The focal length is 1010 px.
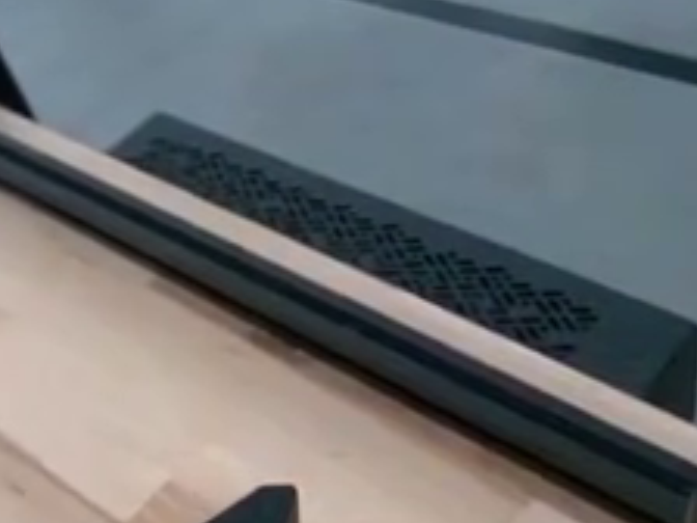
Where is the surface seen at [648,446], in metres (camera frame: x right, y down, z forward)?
(0.096, 0.059, 0.315)

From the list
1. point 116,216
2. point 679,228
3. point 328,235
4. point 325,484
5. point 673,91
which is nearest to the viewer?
point 325,484

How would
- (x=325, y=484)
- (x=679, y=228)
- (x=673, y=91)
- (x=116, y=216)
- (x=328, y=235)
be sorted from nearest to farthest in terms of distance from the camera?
(x=325, y=484), (x=116, y=216), (x=328, y=235), (x=679, y=228), (x=673, y=91)

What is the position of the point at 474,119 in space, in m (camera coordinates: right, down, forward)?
(0.227, -0.249, 1.828)

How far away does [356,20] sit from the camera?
7.099ft

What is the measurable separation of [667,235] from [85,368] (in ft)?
4.102

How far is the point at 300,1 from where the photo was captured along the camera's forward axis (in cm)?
226.5

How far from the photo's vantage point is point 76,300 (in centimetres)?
45.0

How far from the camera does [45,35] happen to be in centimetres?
239.5

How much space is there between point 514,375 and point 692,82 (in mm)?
1553

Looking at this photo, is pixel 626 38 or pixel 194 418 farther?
pixel 626 38

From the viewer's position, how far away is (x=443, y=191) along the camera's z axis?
1.704 metres

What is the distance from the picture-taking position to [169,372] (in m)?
0.407

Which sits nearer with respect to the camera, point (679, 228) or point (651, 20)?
point (679, 228)

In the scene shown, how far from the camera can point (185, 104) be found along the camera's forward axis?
2.061m

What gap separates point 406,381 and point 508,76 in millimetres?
1607

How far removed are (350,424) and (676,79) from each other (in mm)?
1575

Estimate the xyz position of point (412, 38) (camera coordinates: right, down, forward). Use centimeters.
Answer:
(13.0, -43.7, 205.9)

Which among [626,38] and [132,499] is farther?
[626,38]

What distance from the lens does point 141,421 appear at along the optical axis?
0.391m

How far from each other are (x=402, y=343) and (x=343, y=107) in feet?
5.250

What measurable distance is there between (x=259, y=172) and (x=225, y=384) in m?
0.580

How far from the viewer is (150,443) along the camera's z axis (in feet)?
1.255
